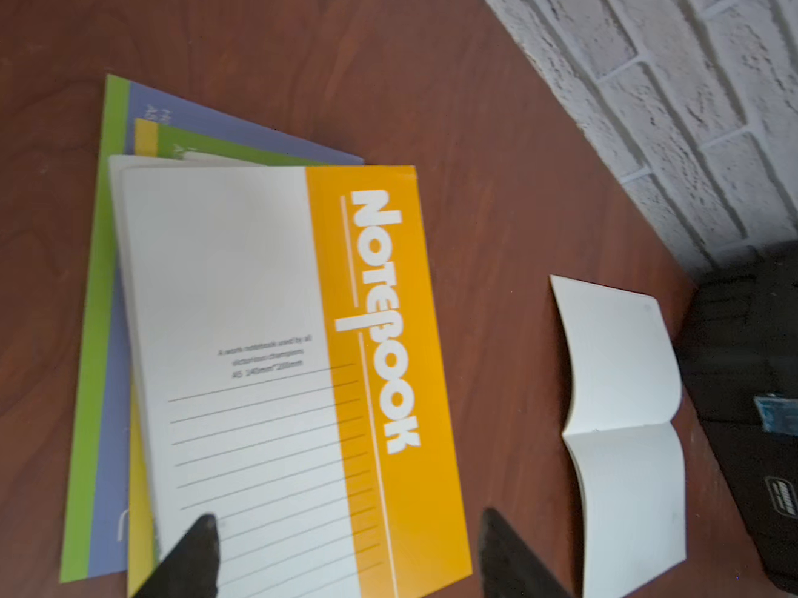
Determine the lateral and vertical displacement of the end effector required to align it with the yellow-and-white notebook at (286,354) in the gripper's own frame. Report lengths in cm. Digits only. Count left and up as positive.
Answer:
[+3.2, -2.5]
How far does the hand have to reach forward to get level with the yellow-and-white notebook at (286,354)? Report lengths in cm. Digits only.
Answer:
10.0
